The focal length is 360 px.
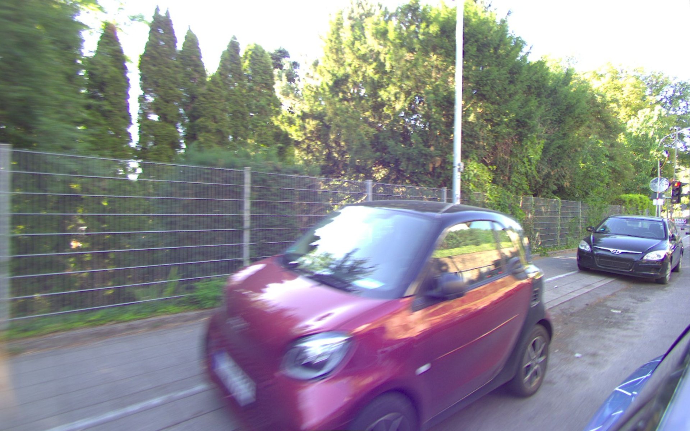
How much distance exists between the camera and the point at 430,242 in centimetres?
389

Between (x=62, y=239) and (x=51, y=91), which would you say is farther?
(x=62, y=239)

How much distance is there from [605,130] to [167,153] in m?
21.9

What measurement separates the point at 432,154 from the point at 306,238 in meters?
6.07

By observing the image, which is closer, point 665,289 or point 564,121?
point 665,289

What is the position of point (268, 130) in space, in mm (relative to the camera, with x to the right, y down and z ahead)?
(-2107, -2256, 10402)

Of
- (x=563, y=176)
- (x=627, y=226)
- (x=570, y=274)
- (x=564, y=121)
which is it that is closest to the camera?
(x=570, y=274)

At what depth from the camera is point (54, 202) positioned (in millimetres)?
7805

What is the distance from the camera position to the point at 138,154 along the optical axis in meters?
8.27

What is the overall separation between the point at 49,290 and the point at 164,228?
14.6ft

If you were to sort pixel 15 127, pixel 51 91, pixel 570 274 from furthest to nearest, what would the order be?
pixel 570 274
pixel 15 127
pixel 51 91

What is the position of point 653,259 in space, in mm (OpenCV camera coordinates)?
(6784, 997, 7723)

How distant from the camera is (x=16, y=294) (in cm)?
721

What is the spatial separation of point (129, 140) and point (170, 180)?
3.98 m

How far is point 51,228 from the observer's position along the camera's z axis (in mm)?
7150

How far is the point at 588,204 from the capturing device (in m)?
15.6

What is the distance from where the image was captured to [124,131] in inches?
315

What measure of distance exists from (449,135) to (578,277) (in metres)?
4.18

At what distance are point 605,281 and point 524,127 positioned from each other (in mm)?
4455

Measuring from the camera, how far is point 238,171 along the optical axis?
5097mm

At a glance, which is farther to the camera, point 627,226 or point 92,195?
point 627,226

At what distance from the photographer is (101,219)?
7851 mm

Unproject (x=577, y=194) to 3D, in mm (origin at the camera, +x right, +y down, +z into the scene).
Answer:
(9835, -655, 14794)
